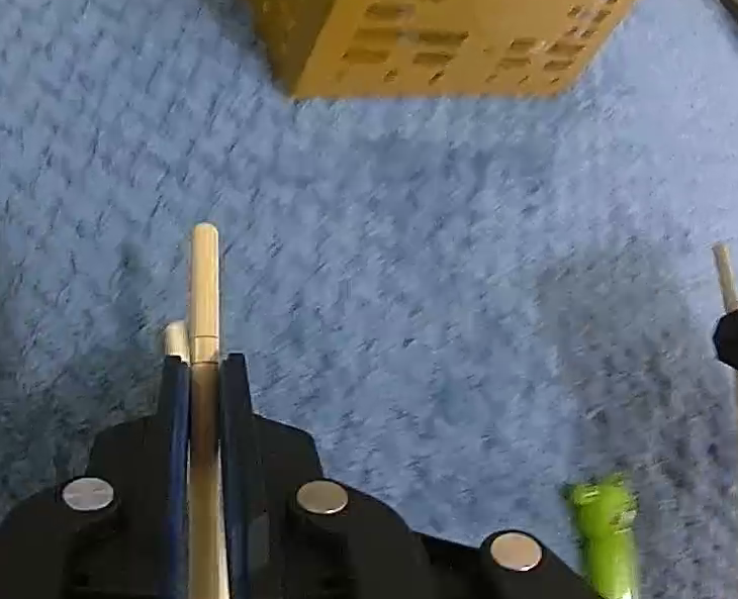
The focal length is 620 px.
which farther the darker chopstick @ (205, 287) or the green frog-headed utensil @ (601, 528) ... The green frog-headed utensil.
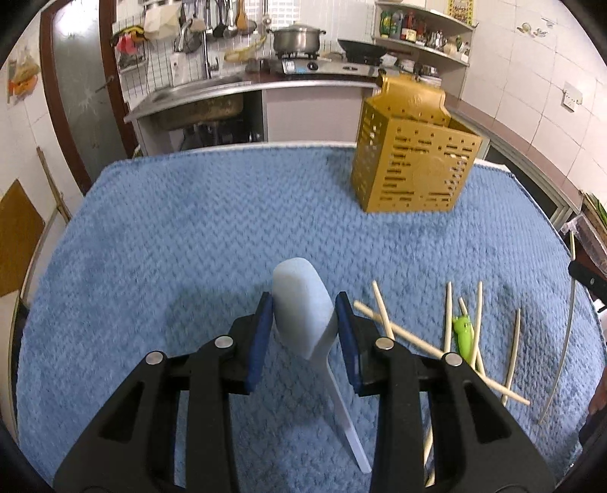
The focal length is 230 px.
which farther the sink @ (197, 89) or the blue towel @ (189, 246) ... The sink.
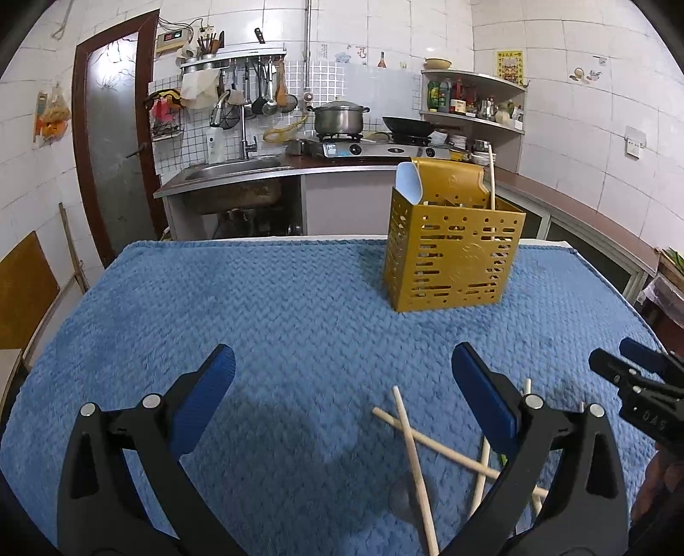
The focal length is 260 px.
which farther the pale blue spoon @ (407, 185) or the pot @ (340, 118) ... The pot.
